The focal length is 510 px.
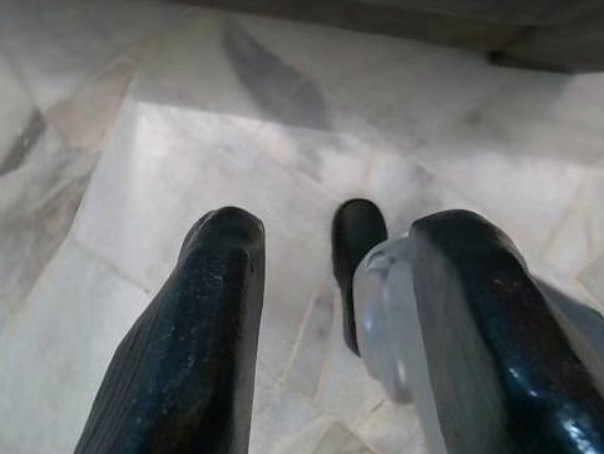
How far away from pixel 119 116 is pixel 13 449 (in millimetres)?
442

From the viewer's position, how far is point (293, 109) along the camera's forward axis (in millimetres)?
634

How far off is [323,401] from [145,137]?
399mm

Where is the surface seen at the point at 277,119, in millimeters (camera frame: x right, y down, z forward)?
(-31, -136, 634)

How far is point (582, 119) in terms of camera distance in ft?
2.111

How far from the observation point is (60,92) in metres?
0.631

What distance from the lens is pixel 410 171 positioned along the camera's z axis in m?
0.639

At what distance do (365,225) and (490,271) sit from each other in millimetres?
560

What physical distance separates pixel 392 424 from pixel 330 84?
1.427 feet

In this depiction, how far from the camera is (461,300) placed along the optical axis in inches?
2.86

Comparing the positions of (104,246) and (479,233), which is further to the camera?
(104,246)

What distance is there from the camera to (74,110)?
24.85 inches

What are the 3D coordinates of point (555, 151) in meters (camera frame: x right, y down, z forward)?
(0.324, -0.098, 0.643)

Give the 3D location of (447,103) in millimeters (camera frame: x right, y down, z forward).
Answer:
(186, -158, 639)

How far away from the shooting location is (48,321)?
648mm

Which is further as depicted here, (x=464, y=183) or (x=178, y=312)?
(x=464, y=183)

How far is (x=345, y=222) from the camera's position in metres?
0.633

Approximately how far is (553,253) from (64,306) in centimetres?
62.7

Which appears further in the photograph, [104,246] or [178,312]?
[104,246]

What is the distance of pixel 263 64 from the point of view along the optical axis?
632 millimetres

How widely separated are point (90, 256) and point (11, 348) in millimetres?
153
